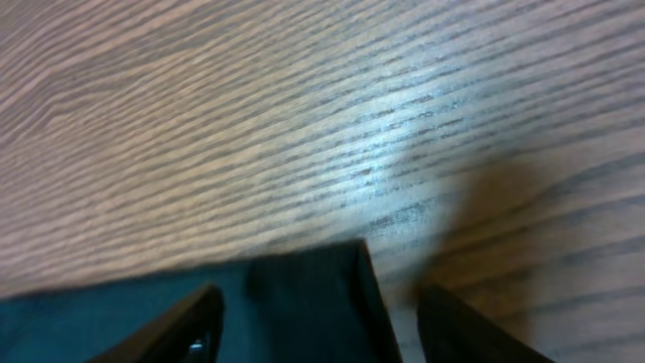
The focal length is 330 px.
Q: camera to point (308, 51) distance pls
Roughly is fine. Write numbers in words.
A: One hundred eleven millimetres
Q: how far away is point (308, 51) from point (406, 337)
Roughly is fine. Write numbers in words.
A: Ninety-nine millimetres
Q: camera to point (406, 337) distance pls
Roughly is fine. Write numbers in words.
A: One hundred three millimetres
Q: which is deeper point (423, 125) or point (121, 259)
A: Point (121, 259)
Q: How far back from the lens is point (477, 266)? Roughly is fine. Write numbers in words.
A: Ninety-five millimetres
